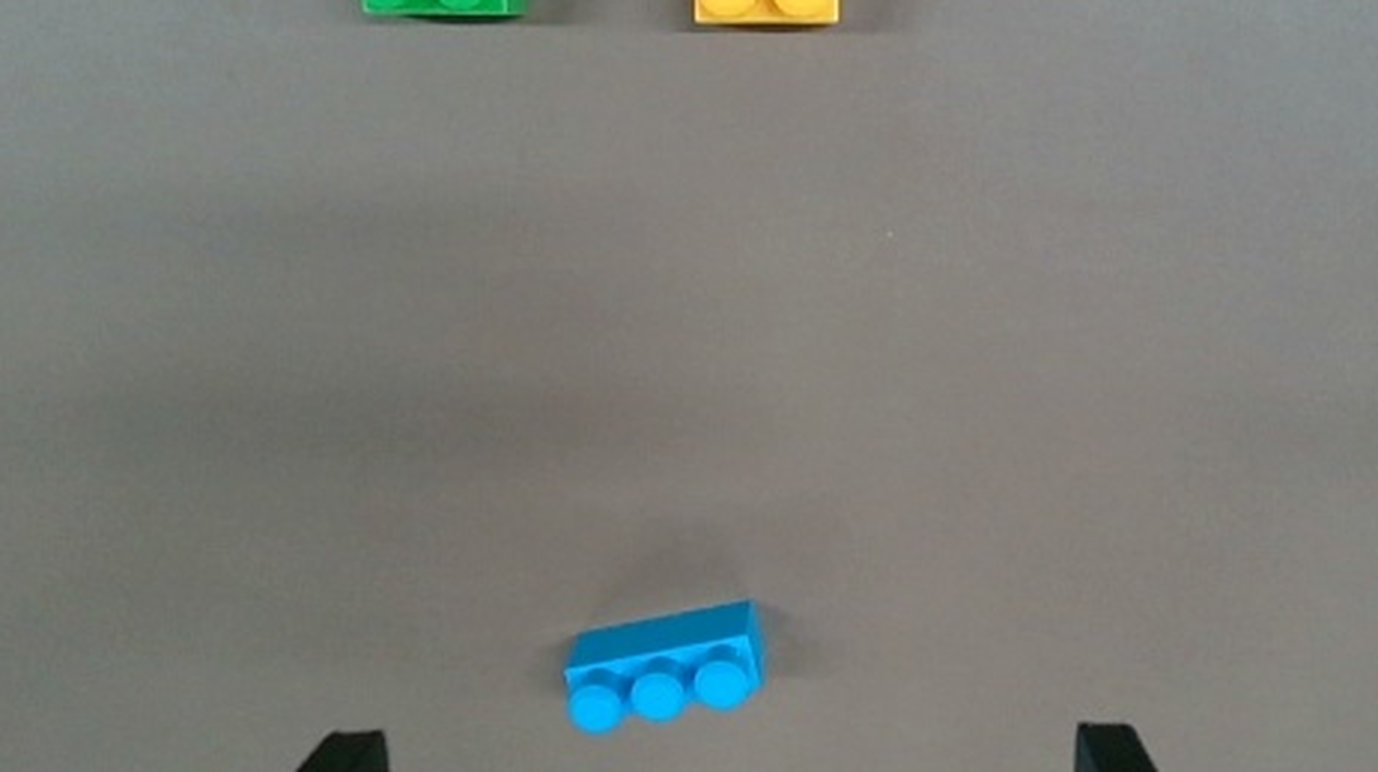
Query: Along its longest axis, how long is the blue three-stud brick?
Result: 101 millimeters
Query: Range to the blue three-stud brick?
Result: 567 millimeters
